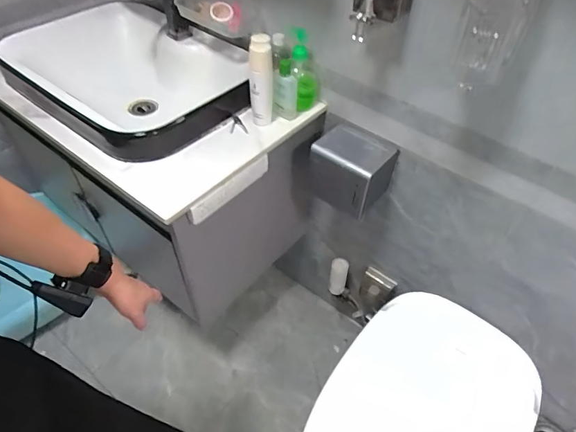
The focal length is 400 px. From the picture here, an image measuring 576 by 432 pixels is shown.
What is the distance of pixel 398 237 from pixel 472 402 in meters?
0.426

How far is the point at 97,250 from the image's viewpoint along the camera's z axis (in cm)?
52.8

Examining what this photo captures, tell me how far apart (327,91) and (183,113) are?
0.338 meters

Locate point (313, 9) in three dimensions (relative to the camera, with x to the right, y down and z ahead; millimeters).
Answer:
(52, -417, 824)

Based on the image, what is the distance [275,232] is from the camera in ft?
3.518

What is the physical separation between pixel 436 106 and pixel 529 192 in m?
0.240

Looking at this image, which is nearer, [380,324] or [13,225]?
[13,225]

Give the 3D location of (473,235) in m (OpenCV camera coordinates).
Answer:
(0.428, 0.046, 0.904)

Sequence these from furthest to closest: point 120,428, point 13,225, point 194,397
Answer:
point 194,397
point 120,428
point 13,225

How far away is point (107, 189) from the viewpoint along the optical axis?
88.1cm

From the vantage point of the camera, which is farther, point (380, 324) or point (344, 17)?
point (380, 324)

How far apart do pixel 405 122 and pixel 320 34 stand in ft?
0.840

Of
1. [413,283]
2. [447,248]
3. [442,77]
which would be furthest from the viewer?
[413,283]

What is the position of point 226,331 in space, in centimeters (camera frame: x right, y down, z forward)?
(-21.7, 41.2, 140.2)

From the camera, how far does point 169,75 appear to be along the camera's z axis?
1.085 metres

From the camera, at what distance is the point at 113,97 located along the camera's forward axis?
1119 millimetres

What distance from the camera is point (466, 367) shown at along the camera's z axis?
0.847 m

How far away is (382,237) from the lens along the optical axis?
43.17 inches

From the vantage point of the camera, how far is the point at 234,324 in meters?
1.426

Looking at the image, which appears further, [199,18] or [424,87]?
[199,18]

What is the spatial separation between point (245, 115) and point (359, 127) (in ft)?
0.848

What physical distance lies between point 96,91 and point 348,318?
1.078 m

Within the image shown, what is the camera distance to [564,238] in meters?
0.757
